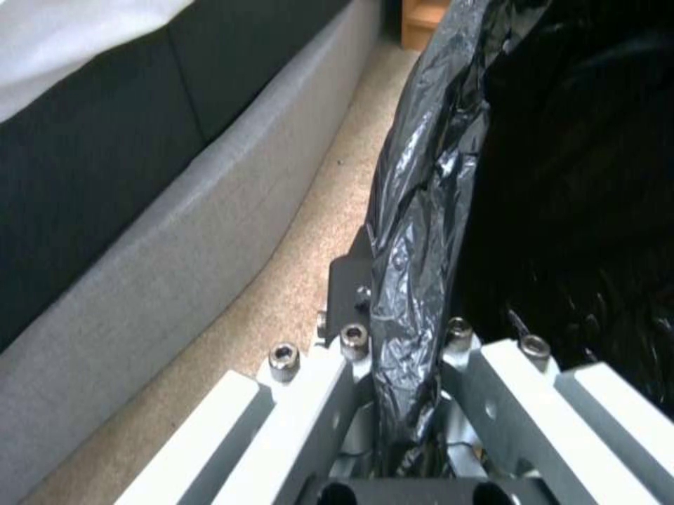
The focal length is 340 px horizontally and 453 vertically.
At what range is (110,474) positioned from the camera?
415mm

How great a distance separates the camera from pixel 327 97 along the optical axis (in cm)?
65.8

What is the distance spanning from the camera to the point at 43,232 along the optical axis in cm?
29.7

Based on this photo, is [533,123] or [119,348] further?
[119,348]

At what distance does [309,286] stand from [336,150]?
286mm

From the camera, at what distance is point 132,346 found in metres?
0.425

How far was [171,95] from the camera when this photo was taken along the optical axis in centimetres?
37.6

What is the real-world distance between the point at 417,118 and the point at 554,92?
9.4 cm

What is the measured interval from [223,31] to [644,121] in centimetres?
41.4

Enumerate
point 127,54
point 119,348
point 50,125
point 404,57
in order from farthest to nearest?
point 404,57 > point 119,348 > point 127,54 > point 50,125

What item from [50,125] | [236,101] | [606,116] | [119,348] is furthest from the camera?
[236,101]

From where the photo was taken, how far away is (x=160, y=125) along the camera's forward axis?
373 mm

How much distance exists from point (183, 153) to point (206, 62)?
0.282 feet

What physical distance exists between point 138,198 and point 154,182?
23 millimetres

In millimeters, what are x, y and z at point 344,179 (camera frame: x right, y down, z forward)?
(15, -115, 680)

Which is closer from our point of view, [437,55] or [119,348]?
[437,55]

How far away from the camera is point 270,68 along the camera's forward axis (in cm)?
50.7

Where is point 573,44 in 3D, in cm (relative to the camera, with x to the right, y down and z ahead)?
(10.0, -6.7, 14.2)

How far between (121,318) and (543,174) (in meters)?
0.429

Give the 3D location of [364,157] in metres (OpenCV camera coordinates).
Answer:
(0.057, -0.156, 0.715)

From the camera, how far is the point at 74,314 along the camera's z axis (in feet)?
1.154

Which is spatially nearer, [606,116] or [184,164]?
[606,116]

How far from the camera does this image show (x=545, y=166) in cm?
17.8
